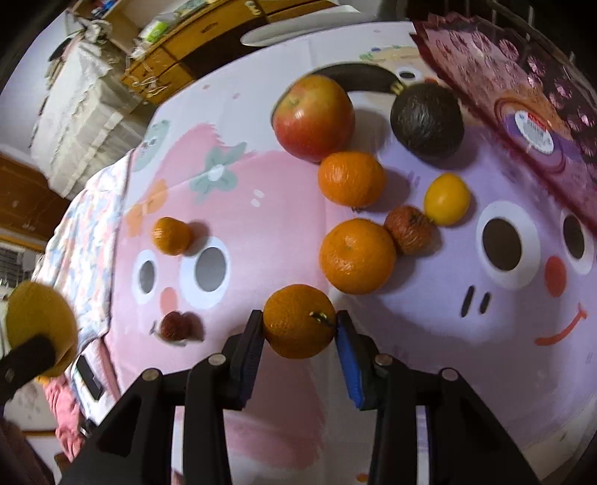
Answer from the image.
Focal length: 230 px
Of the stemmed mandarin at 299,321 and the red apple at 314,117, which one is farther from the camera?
the red apple
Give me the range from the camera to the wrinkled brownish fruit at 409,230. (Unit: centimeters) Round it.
~12 cm
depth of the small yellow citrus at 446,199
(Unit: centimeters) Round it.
~12 cm
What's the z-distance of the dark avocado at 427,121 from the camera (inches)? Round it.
~4 in
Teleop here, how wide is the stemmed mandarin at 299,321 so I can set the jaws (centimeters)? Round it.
~4 cm
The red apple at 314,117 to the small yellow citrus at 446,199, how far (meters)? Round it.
~0.10 m
